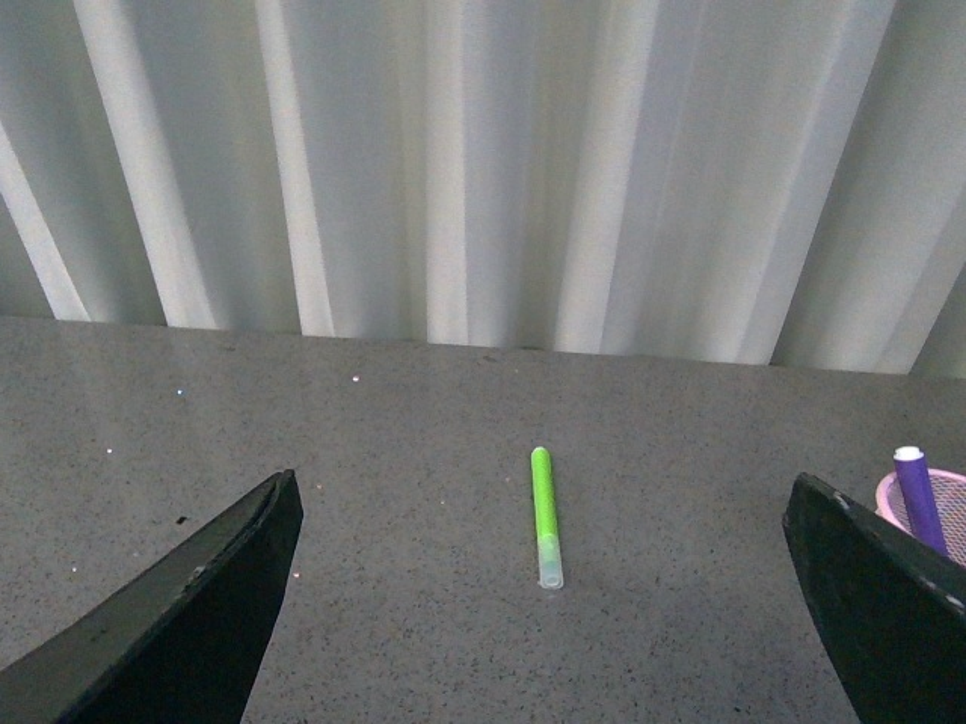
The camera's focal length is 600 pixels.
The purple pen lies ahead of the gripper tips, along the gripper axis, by 8.2 inches.
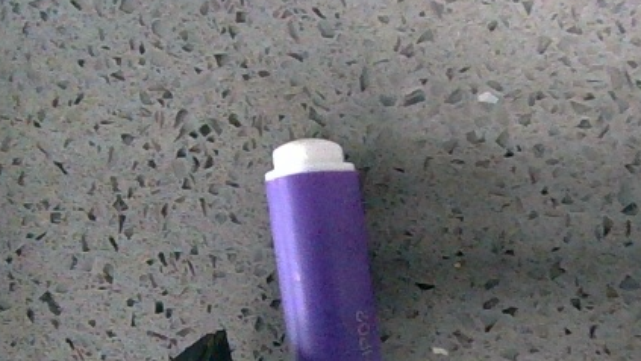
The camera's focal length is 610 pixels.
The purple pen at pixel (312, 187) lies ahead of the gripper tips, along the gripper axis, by 0.4 inches.
